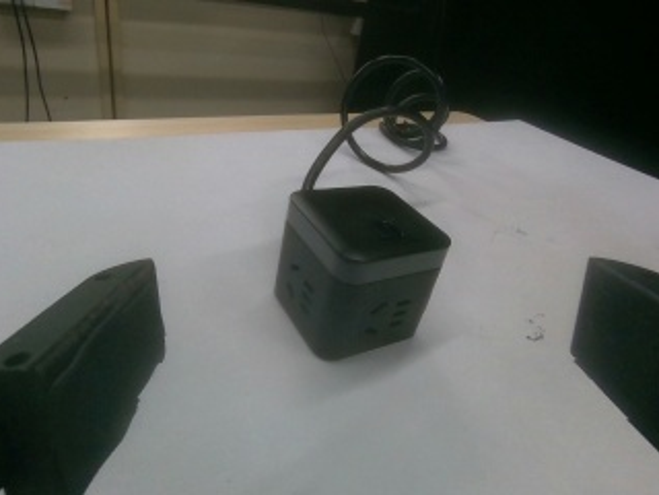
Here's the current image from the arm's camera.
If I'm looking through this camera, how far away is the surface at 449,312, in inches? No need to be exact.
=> 10 in
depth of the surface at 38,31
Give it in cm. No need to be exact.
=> 116 cm
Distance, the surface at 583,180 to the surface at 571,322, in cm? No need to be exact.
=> 29 cm
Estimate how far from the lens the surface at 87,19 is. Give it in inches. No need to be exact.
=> 48 in
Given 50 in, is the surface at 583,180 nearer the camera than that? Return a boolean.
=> true
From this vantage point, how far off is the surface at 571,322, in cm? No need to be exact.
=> 27 cm
